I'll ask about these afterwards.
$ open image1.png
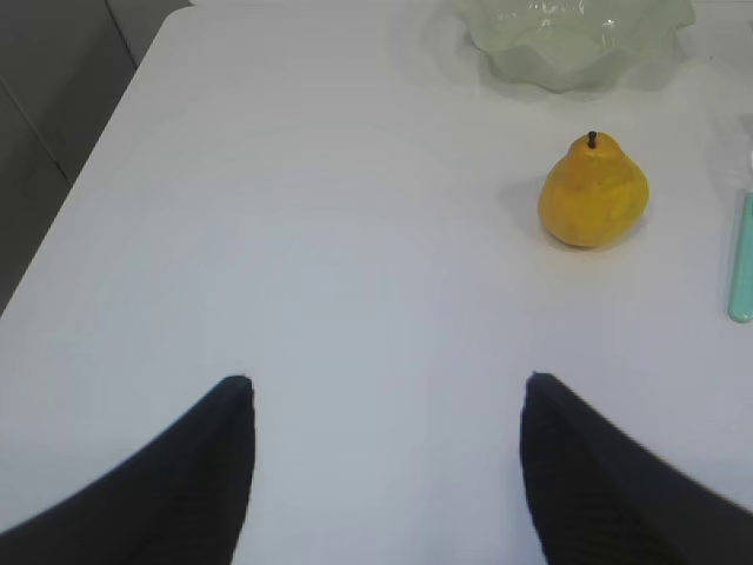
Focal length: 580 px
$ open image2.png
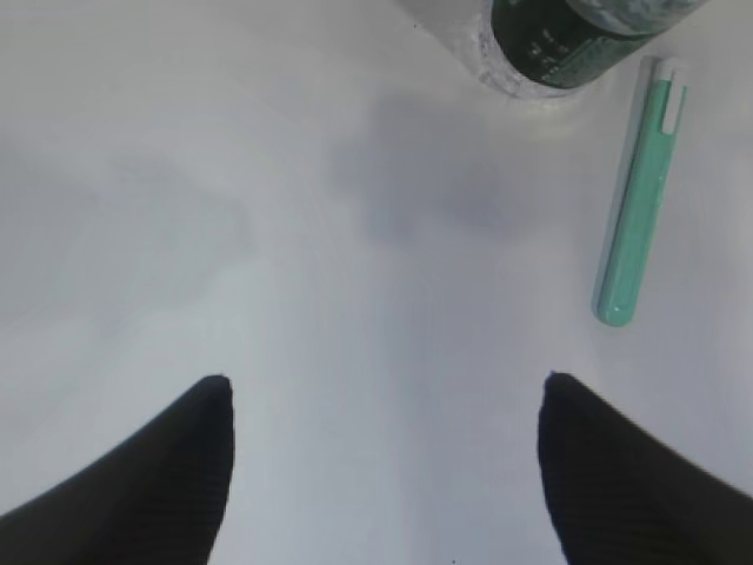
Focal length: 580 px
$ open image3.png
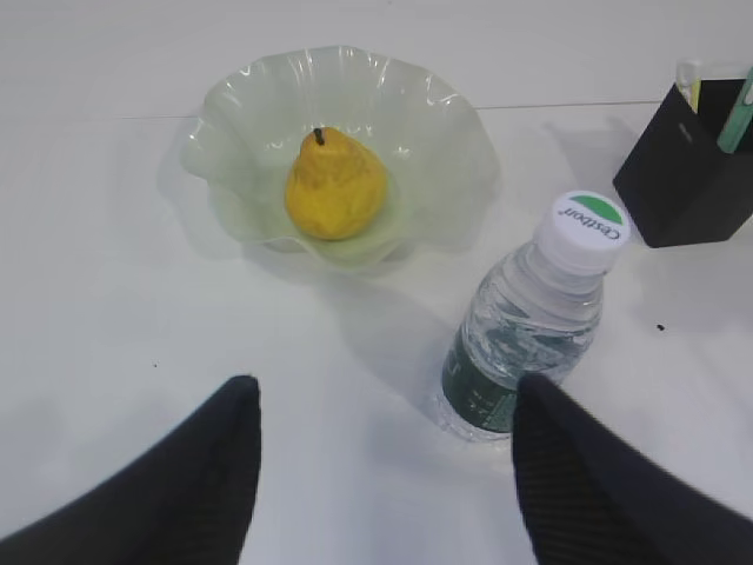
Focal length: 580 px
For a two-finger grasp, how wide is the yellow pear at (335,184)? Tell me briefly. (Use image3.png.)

Maybe 7.0 centimeters.

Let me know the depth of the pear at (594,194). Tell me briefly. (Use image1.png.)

38.3 centimeters.

